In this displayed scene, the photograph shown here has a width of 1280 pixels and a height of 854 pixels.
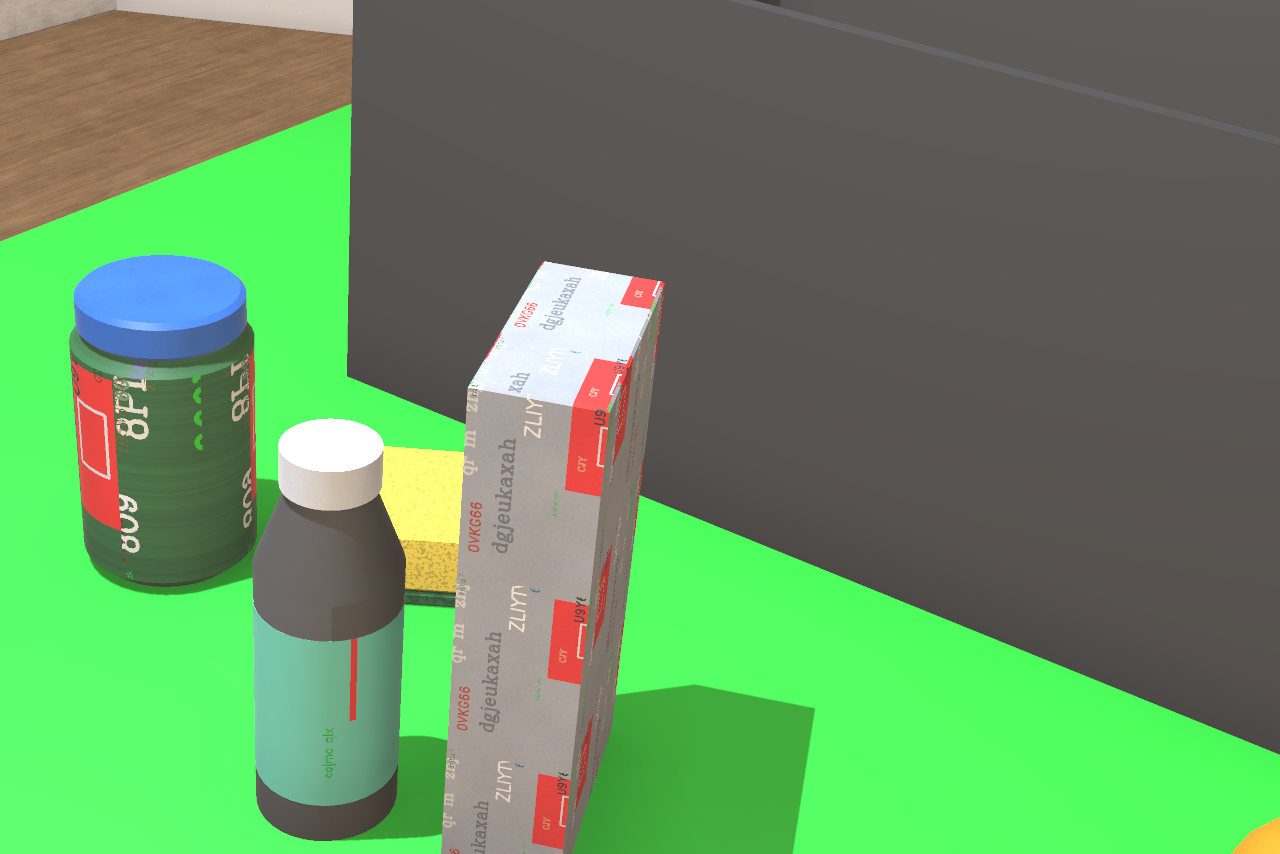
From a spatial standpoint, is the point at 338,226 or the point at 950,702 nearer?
the point at 950,702

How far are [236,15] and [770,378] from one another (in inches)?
144.76

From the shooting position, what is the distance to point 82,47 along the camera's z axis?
381.5 centimetres

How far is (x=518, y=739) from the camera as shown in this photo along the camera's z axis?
49.7cm

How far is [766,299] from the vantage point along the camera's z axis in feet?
2.168

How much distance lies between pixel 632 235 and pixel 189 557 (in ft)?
0.701

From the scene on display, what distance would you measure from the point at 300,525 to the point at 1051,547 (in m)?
0.295

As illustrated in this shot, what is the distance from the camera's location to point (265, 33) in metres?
4.032

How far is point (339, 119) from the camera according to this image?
1089 millimetres

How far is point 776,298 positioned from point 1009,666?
0.552 ft

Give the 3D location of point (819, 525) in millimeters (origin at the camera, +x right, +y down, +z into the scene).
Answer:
(73, 40, 690)

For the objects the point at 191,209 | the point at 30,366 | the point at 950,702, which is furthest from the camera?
the point at 191,209

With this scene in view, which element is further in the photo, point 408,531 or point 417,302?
point 417,302

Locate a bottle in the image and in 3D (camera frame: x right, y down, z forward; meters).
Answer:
(328, 637), at (-0.091, 0.062, 0.496)

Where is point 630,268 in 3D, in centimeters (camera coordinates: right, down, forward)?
(-0.4, -6.5, 68.9)

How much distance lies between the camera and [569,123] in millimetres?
676

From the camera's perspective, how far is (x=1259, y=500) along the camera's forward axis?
589mm

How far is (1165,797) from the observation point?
59.6cm
